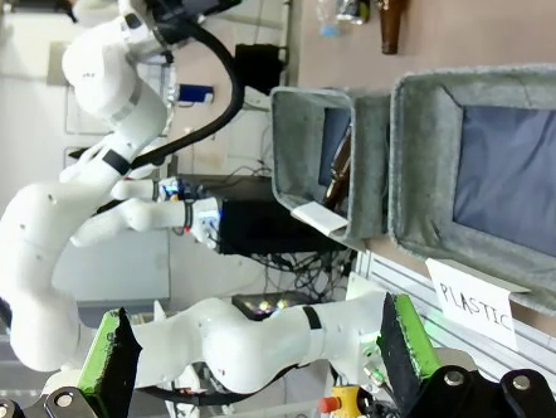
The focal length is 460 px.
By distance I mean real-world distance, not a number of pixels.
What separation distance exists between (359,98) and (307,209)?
0.819 ft

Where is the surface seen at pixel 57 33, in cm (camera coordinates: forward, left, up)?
(461.5, 252.8, 204.3)

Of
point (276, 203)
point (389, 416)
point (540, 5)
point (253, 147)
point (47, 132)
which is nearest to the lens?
point (540, 5)

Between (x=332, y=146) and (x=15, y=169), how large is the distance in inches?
194.16

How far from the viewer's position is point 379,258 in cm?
96.0

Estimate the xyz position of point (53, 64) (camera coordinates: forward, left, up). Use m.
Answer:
(4.652, 2.557, 1.663)

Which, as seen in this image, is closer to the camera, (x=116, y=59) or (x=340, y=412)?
(x=116, y=59)

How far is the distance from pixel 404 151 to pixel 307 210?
0.883ft

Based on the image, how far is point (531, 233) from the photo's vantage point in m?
0.47

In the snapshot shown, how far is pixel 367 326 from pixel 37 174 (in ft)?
16.21

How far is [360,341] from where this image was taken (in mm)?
859

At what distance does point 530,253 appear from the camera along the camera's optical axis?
470 millimetres

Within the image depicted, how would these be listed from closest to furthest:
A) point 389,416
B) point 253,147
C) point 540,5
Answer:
point 540,5
point 389,416
point 253,147

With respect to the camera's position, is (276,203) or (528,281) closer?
(528,281)

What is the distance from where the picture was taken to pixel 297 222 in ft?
6.19

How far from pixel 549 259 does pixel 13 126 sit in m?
5.39

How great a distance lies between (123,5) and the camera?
0.61 meters

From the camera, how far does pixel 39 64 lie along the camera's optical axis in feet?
15.09

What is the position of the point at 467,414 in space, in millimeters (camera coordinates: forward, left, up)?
(92, -44, -47)

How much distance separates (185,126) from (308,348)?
4.826ft

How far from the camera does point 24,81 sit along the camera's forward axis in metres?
4.56

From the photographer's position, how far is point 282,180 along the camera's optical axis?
895mm

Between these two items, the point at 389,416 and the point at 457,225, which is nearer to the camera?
the point at 457,225
